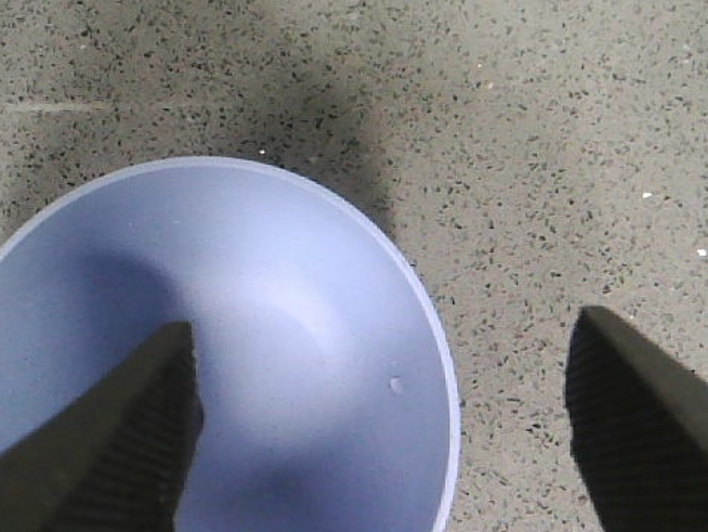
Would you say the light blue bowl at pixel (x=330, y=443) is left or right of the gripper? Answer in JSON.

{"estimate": "left"}

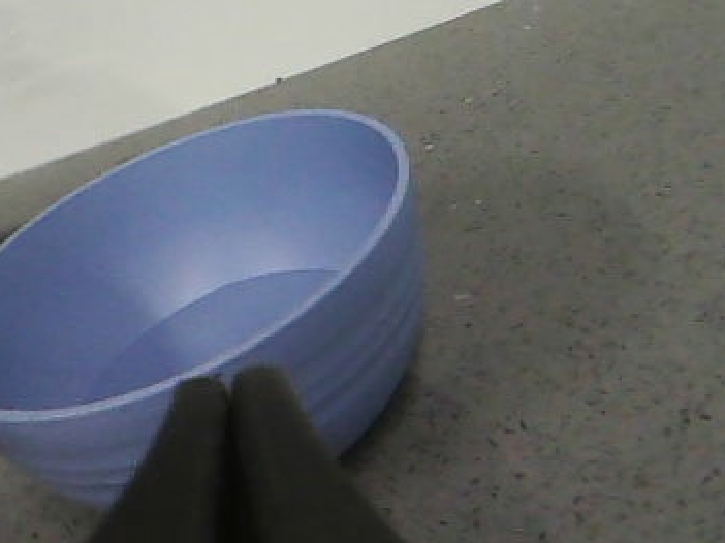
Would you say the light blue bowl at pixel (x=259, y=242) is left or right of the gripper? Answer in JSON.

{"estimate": "right"}

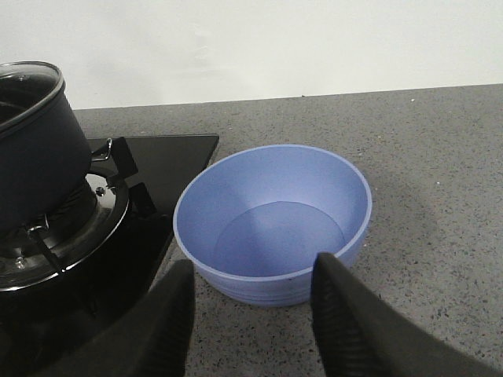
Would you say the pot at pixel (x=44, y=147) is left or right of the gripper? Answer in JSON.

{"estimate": "left"}

